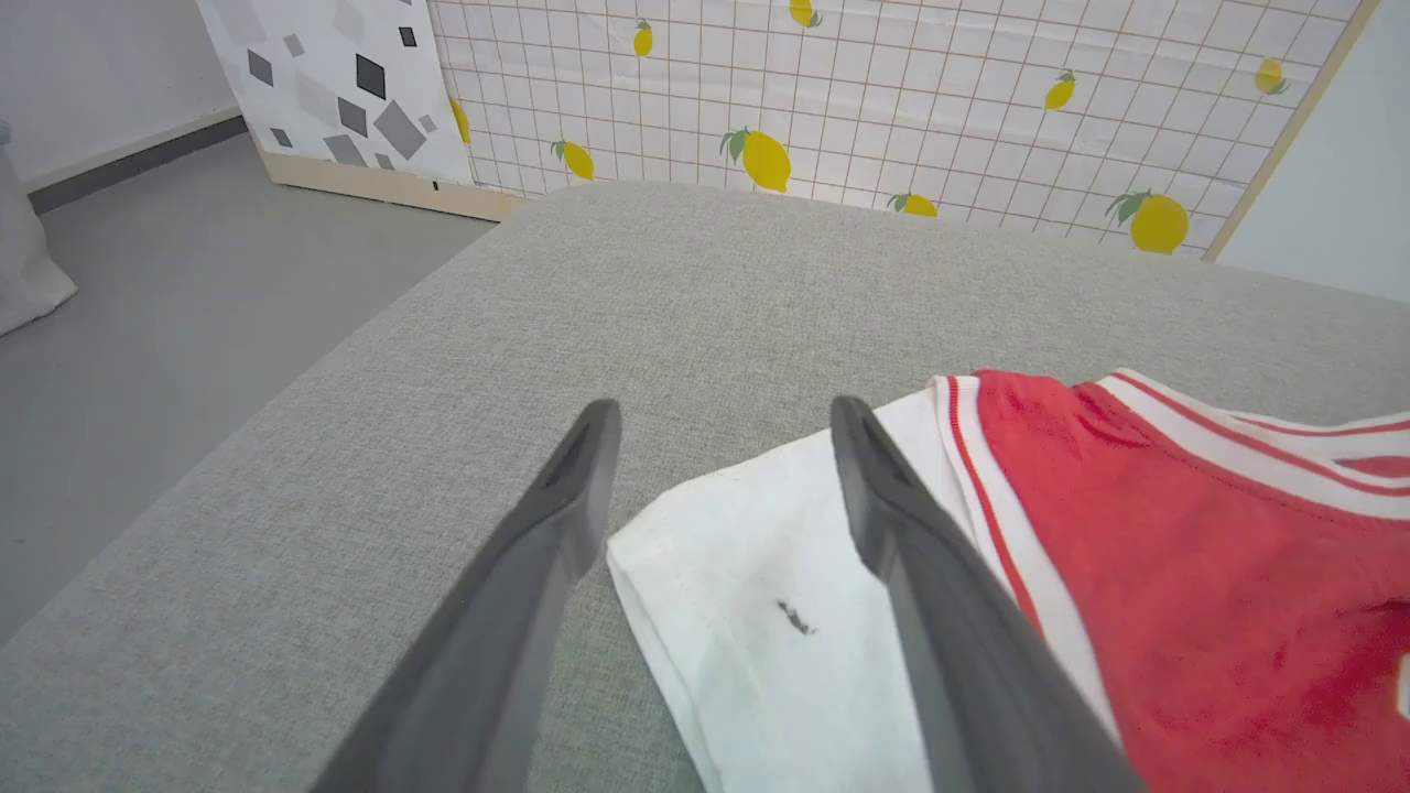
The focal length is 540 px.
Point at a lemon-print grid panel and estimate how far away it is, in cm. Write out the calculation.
Pixel: (936, 110)
Edges: (472, 127), (1284, 127)
Span in pixels = 1284 − 472 = 812 px
Real span ≈ 121.7 cm
Depth = focal length × real span / span in pixels = 540 × 121.7 / 812 = 80.9 cm
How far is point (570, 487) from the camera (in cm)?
8.5
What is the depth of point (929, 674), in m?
0.06
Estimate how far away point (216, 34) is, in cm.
97.0
